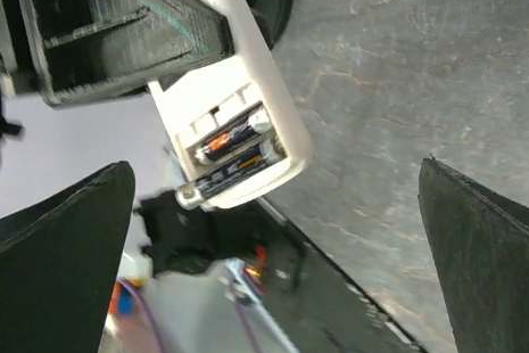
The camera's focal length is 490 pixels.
**Lateral shift needed to align the end effector with the small dark cylindrical battery at (249, 126)?**
0.9cm left.

**If the end effector travels 5cm straight along where it's pointed, does it stop short of the small dark cylindrical battery at (249, 126)? (yes/no)**
No.

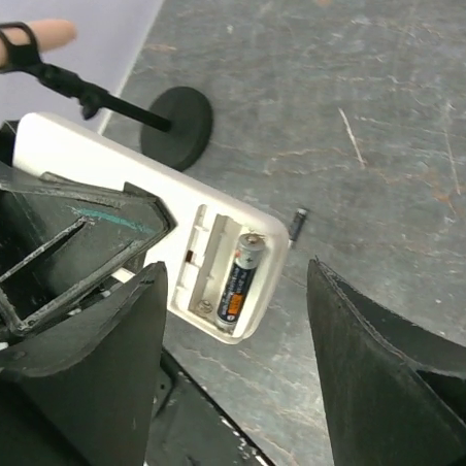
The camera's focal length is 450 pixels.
**Lateral shift needed to align the end effector with the small dark cylindrical battery at (250, 244)?**
0.5cm right.

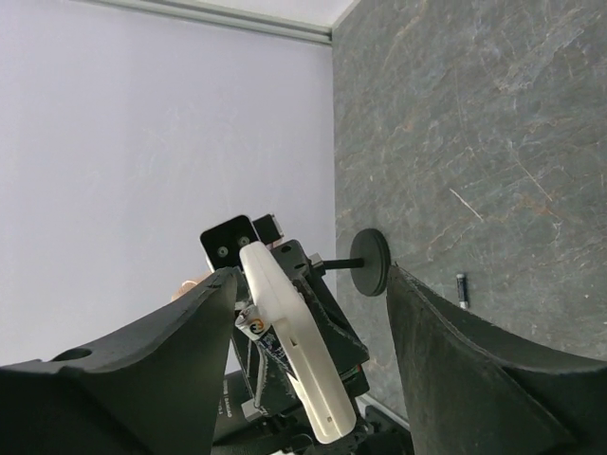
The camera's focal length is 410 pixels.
**Lateral shift needed to align the end effector with the small dark cylindrical battery at (462, 275)?**
18.2cm right.

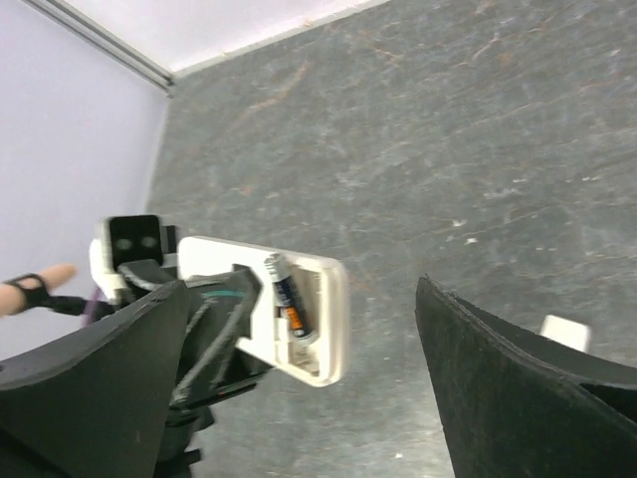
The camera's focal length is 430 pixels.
**Lateral shift needed to align the end effector with the small dark cylindrical battery?**
0.6cm left.

